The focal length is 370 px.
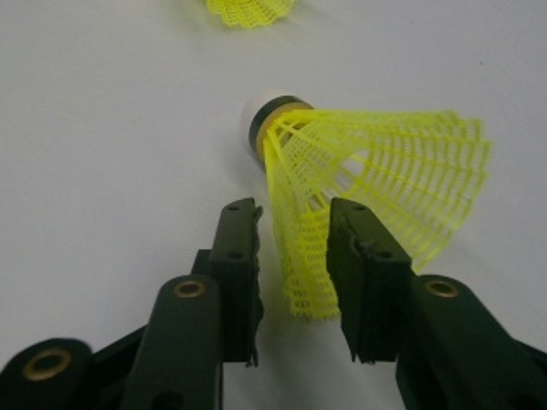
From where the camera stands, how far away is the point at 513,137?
0.580 ft

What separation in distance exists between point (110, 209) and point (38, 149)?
41mm

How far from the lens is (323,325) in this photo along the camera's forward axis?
11.1 centimetres

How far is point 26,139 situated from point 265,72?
0.356 feet

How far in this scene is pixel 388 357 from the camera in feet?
0.247

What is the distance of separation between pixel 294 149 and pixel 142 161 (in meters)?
0.067

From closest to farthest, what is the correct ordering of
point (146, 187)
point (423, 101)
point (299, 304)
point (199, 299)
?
point (199, 299) < point (299, 304) < point (146, 187) < point (423, 101)

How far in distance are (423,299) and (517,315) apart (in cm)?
8.1

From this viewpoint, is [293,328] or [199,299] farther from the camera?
[293,328]

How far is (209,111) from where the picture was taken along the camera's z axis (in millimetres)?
161

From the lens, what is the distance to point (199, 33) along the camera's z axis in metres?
0.195

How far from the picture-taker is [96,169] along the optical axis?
136 mm

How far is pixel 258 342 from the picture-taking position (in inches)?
4.27

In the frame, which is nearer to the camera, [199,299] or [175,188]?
[199,299]

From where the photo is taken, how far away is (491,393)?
0.048 metres

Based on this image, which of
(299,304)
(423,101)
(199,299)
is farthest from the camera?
(423,101)

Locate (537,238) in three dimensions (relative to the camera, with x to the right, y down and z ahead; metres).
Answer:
(0.100, 0.013, 0.143)

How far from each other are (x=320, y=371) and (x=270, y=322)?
0.020 metres

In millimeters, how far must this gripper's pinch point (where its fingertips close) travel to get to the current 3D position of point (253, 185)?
34

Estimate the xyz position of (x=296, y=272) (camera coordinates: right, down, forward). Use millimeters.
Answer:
(6, 17, 96)

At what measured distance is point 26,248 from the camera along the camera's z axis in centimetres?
11.5

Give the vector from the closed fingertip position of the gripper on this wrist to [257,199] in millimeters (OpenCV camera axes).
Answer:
(-11, -9, 25)

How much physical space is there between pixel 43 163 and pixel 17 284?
48 mm

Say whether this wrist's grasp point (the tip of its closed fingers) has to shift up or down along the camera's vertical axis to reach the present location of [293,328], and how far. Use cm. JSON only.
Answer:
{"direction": "down", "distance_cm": 3.1}

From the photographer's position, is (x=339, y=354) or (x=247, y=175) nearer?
(x=339, y=354)

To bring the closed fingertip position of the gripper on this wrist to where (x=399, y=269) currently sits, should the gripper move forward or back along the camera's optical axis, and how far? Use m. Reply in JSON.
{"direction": "back", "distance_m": 0.042}

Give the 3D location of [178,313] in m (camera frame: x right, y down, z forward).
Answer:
(-0.016, 0.018, 0.061)
